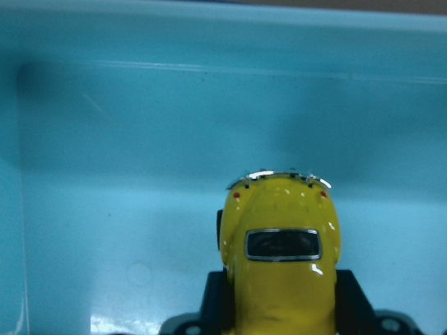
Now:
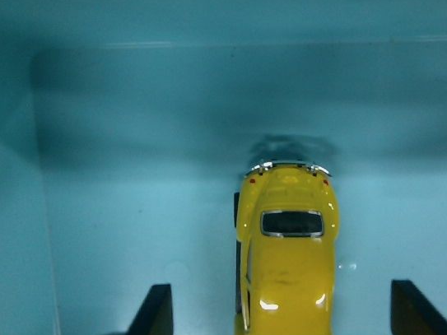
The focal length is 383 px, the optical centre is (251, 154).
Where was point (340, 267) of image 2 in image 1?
hidden
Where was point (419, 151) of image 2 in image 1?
[369, 179]
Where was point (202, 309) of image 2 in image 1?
[161, 308]
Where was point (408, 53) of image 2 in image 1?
[364, 89]
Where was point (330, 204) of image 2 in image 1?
moved
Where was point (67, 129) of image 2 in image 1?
[48, 135]
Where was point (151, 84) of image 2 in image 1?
[128, 100]
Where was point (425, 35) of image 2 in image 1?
[380, 75]
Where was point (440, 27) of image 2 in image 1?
[391, 71]
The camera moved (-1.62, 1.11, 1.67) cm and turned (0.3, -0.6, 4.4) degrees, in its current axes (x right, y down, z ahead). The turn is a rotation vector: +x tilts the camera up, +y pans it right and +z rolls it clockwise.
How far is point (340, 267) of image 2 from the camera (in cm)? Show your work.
Match in image 1: hidden, so can't triangulate
Depth ≈ 19.9 cm
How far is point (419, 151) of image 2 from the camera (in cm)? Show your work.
Match in image 1: (369, 179)
Lens distortion: small
Without the rotation = (369, 179) rotated by (-0.3, 0.6, -4.4) degrees = (375, 172)
Parallax in x = 375 − 419 = -44 px
Pixels from centre = 375 − 251 = 124 px
Depth = (focal length × move right − pixels from centre × move ahead) ÷ parallax = (383 × (-1.62) − 124 × 1.67) ÷ (-44) = (-620.46 − 207.08) ÷ (-44) = -827.54 ÷ (-44) = 18.8 cm
